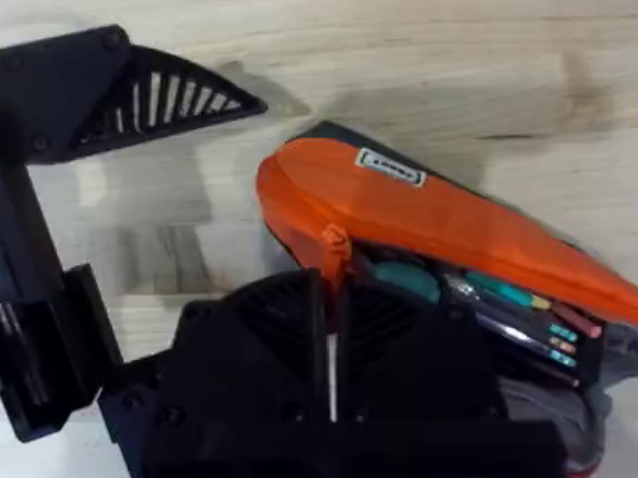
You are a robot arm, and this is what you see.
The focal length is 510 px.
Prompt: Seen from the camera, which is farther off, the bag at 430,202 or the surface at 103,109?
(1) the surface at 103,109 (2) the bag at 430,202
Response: (2) the bag at 430,202

